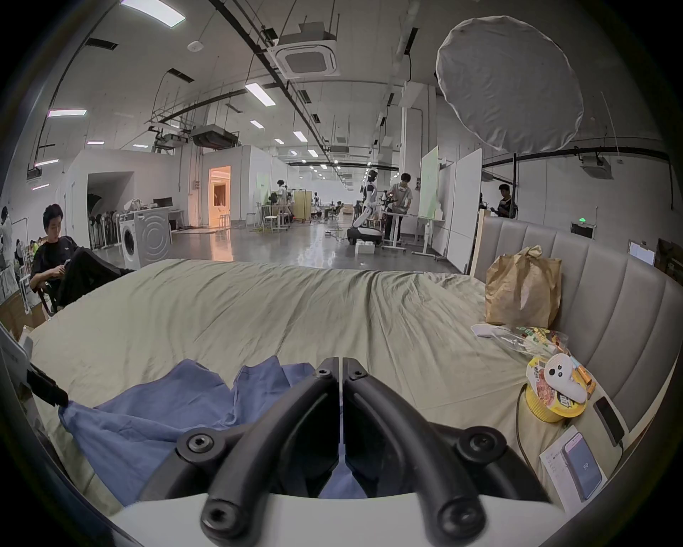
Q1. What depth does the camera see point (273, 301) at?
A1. Seen from the camera, point (273, 301) lies at a depth of 0.639 meters.

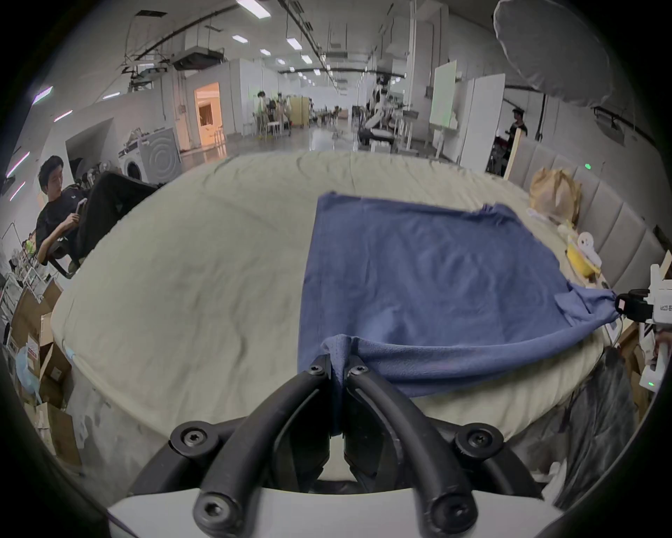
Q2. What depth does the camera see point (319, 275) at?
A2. Seen from the camera, point (319, 275) lies at a depth of 0.269 meters.

